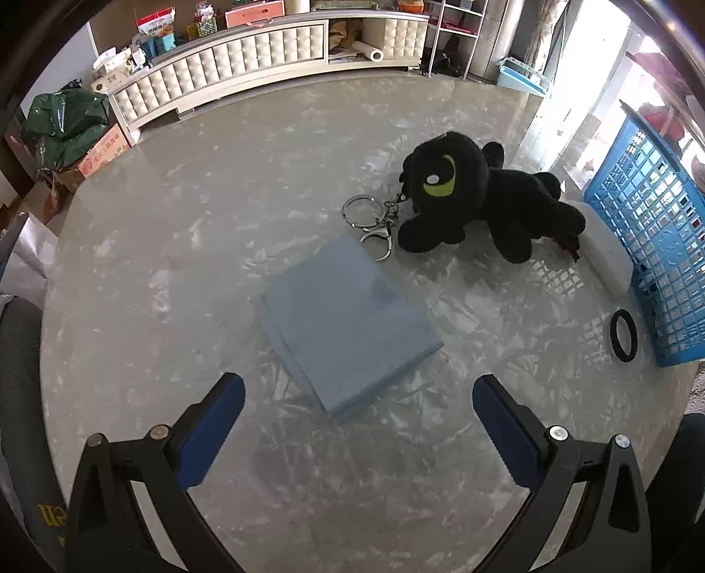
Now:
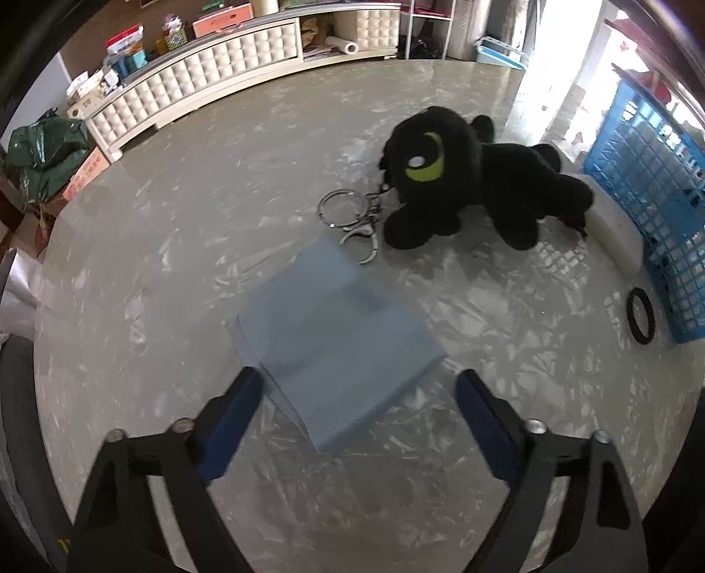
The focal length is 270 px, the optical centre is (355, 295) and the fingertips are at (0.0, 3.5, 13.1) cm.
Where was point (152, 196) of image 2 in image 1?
[182, 179]
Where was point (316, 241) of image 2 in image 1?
[339, 237]
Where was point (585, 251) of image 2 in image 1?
[575, 271]
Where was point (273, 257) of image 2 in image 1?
[299, 247]
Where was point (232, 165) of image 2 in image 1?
[263, 159]
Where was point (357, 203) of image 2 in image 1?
[377, 208]
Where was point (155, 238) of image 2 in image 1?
[185, 218]
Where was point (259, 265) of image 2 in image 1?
[285, 252]
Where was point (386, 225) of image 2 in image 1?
[400, 230]
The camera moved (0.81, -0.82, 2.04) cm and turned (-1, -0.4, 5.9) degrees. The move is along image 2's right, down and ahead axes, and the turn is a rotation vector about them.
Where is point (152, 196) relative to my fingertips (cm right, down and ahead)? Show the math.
Match in image 1: (182, 179)
Lens distortion: too large to triangulate
Depth by eye ≈ 16.6 cm
Right of the camera ≈ -16.9 cm
Down from the camera ≈ -8.2 cm
Offset = (right, down, depth) - fingertips = (-16.9, -8.2, 16.6) - (0.0, 3.5, 13.1) = (-16.9, -11.7, 3.5) cm
Would closing now pinch that exact spot? no
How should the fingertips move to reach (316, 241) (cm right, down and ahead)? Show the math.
Match in image 1: (339, 237)
Lens distortion: small
Corrected for the turn = (339, 237) rotated by (1, 0.4, -5.9) degrees = (335, 234)
Parallax in x = 335 - 316 = 19 px
Pixels from centre = 335 - 355 = -20 px
Depth = (focal length × move right - pixels from centre × move ahead) / parallax = (270 × 0.81 - (-20) × 2.04) / 19 = (218.7 - (-40.8)) / 19 = 259.5 / 19 = 13.7 cm
Right of the camera = (x - centre x) × depth / focal length = (316 - 355) × 13.7 / 270 = -2.0 cm
Down from the camera = (y - centre y) × depth / focal length = (241 - 295) × 13.7 / 270 = -2.7 cm
Offset = (right, down, depth) - fingertips = (-2.0, -2.7, 13.7) - (0.0, 3.5, 13.1) = (-2.0, -6.2, 0.6) cm
Would closing now pinch that exact spot? no
